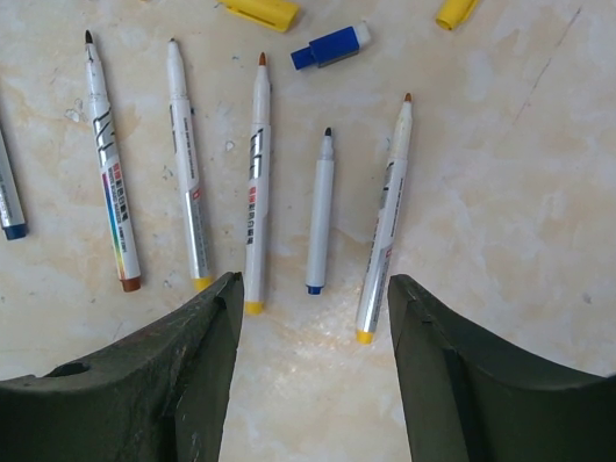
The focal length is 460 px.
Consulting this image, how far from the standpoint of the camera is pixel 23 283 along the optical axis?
0.258m

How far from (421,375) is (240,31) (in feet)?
0.641

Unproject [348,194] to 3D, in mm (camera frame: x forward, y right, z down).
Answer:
(241, 21, -20)

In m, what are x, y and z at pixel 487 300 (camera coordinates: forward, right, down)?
(0.247, 0.099, 0.038)

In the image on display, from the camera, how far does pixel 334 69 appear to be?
0.232 meters

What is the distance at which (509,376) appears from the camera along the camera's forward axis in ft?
0.224

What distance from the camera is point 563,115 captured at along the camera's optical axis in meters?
0.230

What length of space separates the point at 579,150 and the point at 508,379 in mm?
211

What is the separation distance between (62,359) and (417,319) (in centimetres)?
23.4

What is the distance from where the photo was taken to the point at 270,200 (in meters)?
0.244

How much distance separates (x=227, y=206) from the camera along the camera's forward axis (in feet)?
0.806

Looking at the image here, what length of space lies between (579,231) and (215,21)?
22.2 cm

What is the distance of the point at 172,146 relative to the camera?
242 mm

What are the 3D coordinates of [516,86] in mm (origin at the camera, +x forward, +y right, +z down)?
(229, 108, -75)

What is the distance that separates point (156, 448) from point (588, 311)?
249 mm

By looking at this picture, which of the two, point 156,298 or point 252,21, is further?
point 156,298

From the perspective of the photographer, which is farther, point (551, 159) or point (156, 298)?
point (156, 298)

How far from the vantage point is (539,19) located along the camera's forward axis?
0.223 meters

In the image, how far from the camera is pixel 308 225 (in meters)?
0.245

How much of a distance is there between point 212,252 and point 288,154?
67 millimetres

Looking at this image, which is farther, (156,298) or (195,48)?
(156,298)
